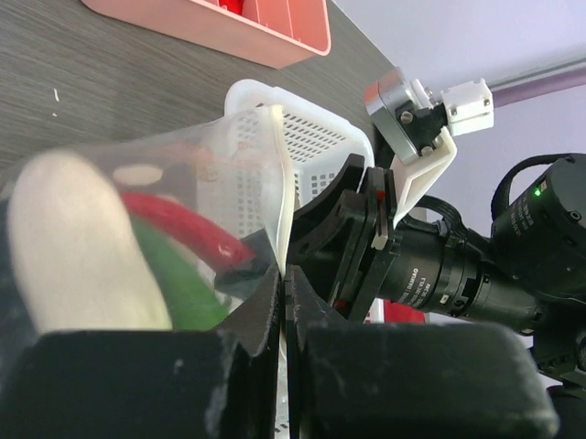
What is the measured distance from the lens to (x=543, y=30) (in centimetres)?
73.5

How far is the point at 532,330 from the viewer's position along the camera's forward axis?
0.708 feet

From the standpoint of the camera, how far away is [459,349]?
33mm

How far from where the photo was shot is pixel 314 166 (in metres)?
0.54

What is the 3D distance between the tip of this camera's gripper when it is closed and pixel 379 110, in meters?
0.09

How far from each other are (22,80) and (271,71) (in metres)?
0.32

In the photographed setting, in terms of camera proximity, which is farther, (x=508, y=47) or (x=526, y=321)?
(x=508, y=47)

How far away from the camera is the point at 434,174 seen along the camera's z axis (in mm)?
181

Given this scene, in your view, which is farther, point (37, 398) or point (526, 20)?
point (526, 20)

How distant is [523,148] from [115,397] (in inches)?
40.66

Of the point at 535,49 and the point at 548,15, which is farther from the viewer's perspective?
the point at 535,49

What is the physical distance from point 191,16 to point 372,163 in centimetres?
29.1

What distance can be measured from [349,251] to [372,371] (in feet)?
0.54

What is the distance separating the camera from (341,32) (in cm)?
69.0

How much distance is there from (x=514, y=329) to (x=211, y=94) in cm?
38.7

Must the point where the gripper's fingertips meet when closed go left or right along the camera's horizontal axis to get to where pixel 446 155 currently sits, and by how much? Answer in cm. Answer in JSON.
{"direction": "right", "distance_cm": 7.8}

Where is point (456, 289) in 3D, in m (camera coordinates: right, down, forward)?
(0.094, 0.039, 0.207)

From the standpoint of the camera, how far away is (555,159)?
175 mm

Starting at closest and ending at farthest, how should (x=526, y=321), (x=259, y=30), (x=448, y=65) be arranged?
(x=526, y=321)
(x=259, y=30)
(x=448, y=65)

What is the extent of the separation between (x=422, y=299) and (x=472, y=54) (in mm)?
820

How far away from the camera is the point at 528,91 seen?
34.39 inches

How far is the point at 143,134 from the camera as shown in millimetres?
362

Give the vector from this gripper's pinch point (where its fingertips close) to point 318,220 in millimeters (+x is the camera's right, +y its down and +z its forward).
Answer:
(20, -19, 97)

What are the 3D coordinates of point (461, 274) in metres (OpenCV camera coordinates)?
(0.096, 0.031, 0.205)

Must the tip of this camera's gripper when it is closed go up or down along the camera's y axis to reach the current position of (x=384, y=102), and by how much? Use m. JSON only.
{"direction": "up", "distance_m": 0.074}

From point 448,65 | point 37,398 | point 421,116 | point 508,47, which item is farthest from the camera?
point 448,65

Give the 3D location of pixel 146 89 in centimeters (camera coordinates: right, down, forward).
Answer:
(-15.2, -13.6, 36.7)
